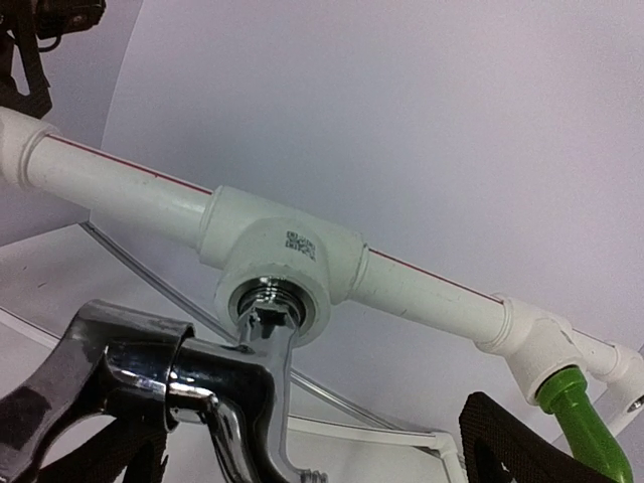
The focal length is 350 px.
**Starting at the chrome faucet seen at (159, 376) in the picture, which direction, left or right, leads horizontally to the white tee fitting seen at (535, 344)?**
Right

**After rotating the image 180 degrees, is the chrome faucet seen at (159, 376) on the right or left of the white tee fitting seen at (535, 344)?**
Right

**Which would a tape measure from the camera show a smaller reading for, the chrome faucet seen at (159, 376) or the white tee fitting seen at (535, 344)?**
The chrome faucet

